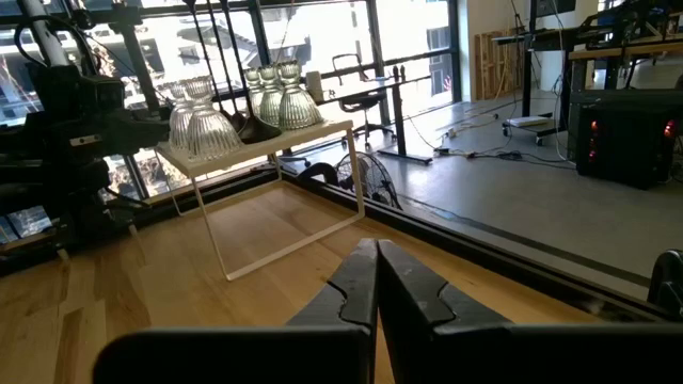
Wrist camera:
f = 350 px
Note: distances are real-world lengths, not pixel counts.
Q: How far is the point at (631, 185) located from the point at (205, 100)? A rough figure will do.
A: 283 cm
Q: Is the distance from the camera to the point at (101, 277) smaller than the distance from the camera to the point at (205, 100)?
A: No
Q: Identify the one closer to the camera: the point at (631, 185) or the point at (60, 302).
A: The point at (60, 302)
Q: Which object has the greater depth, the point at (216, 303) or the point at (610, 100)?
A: The point at (610, 100)
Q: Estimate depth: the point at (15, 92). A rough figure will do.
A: 263 cm
